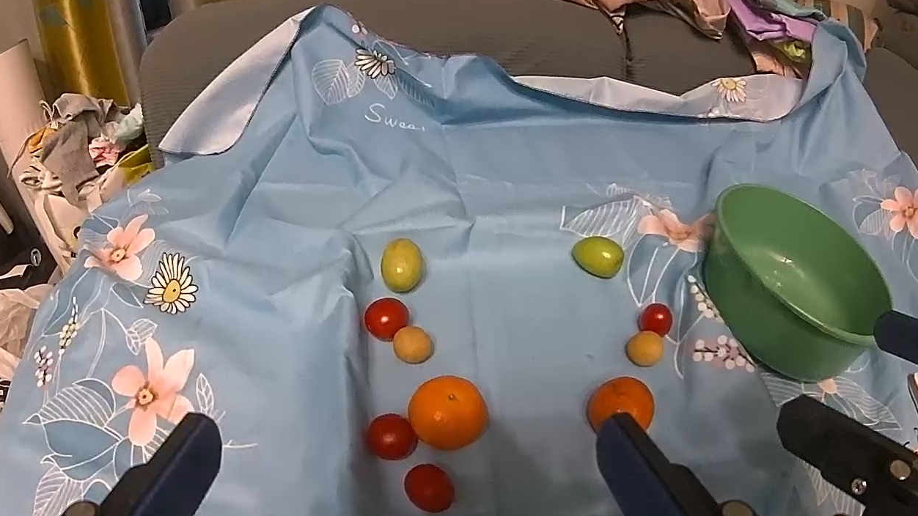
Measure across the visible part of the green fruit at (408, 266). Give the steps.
Real size ~ 3.6 cm
Opposite edges: (380, 266), (425, 266)
Size in the image = 425 - 380 = 45 px
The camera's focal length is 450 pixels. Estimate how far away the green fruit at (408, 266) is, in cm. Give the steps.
Distance from the camera = focal length * real size / size in the image = 450 * 3.6 / 45 = 36.0 cm
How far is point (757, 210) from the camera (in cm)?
35.0
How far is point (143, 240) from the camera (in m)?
0.396
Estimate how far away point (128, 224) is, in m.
0.428
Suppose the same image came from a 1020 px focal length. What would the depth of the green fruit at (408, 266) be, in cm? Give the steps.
Distance from the camera = focal length * real size / size in the image = 1020 * 3.6 / 45 = 81.6 cm
